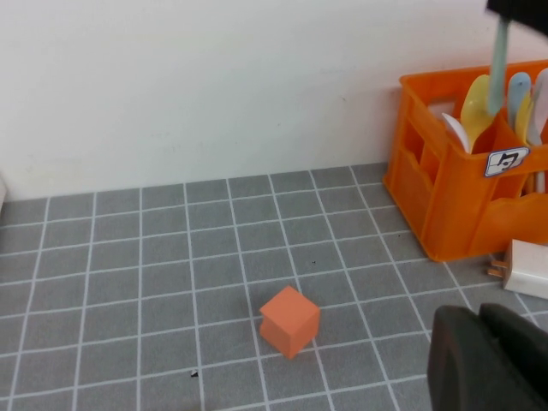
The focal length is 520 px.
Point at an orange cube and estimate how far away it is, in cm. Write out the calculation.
Position in the image: (289, 324)
Edges: (268, 342), (309, 300)
Span in the image = √((309 − 268)² + (342 − 300)²) = 59 px
Real span ≈ 5.2 cm
Depth = focal length × real span ÷ span in the image = 520 × 5.2 ÷ 59 = 45.8 cm
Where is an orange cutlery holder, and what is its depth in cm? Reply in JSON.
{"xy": [463, 213], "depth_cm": 47.5}
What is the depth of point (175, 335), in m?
0.458
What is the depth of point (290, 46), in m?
0.523
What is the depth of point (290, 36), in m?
0.515
